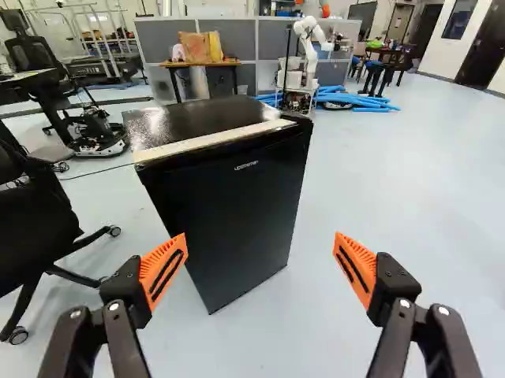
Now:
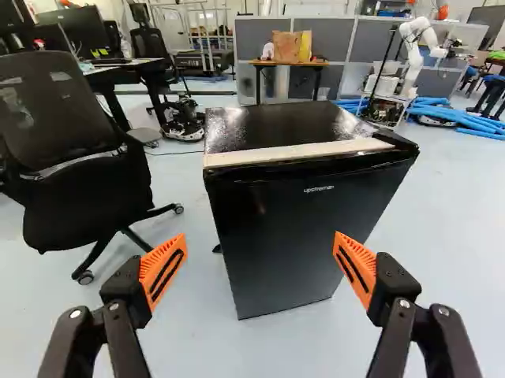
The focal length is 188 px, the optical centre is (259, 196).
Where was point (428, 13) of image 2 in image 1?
[316, 12]
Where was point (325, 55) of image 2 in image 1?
[236, 54]
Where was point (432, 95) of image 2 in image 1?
[331, 84]
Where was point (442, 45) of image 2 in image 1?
[329, 40]
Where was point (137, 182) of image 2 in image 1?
[57, 208]
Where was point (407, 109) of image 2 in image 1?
[314, 98]
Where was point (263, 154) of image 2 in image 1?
[192, 143]
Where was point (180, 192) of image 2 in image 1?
[112, 212]
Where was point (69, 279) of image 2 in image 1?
[0, 343]
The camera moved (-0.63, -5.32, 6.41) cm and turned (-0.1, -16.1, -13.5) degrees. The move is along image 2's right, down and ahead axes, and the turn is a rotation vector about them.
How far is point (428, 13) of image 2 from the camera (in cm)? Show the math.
Match in image 1: (316, 12)
Lens distortion: too large to triangulate
Depth ≈ 230.4 cm
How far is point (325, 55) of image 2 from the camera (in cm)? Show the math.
Match in image 1: (236, 54)
Lens distortion: small
Corrected for the turn = (236, 54) rotated by (0.1, 16.1, 13.5) degrees = (324, 54)
Shift in x = 324 - 325 = -1 px, too small to triangulate
Depth ≈ 263.7 cm
